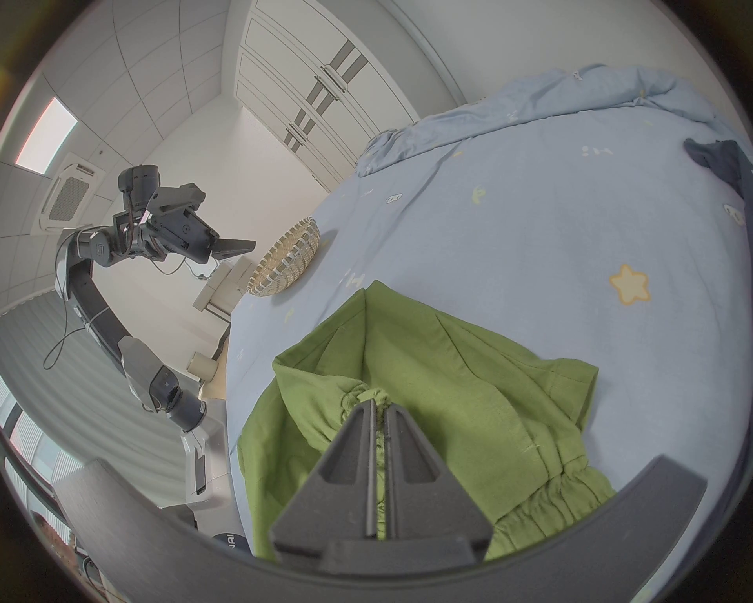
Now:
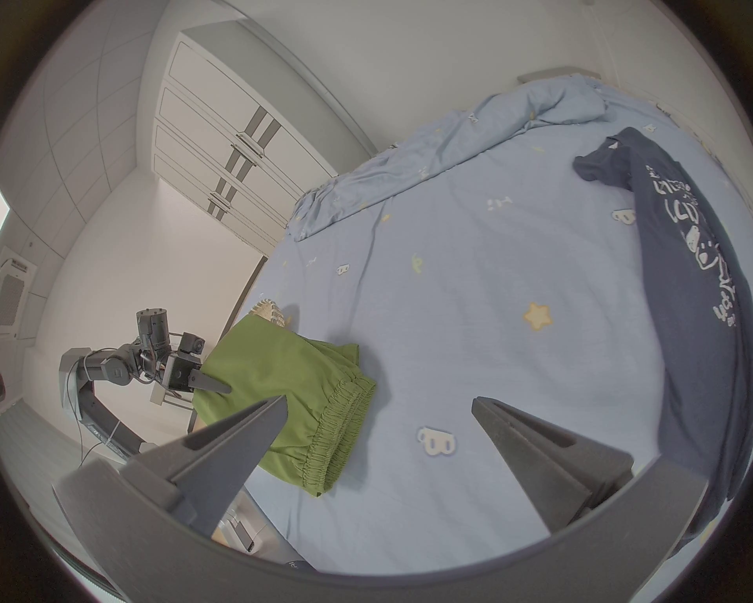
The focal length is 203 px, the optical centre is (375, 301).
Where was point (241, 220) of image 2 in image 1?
[314, 154]
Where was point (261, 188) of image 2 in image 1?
[338, 124]
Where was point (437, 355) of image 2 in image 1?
[468, 299]
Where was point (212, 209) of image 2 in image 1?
[289, 140]
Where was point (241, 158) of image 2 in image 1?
[324, 91]
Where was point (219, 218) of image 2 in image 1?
[294, 150]
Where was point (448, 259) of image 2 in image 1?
[519, 194]
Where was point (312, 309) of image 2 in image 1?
[349, 233]
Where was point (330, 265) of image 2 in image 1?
[383, 195]
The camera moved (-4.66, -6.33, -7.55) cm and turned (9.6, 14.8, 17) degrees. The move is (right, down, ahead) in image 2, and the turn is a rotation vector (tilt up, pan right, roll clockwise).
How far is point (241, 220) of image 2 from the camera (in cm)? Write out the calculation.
In image 1: (314, 154)
Lens distortion: too large to triangulate
Depth ≈ 173.6 cm
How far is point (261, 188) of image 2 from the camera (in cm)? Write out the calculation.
In image 1: (338, 124)
Lens distortion: too large to triangulate
Depth ≈ 134.2 cm
